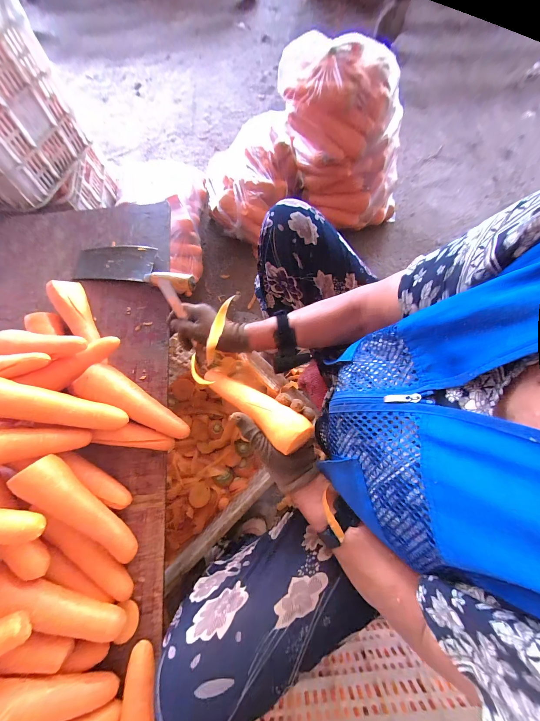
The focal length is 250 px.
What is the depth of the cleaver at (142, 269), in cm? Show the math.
Endpoints: (76, 262), (194, 277)
Physical size ~ 24.5 cm
Size in the image = sqrt((194 - 76)**2 + (277 - 262)**2) = 119 px
Depth = focal length * physical size / size in the image = 250 * 24.5 / 119 = 51.5 cm
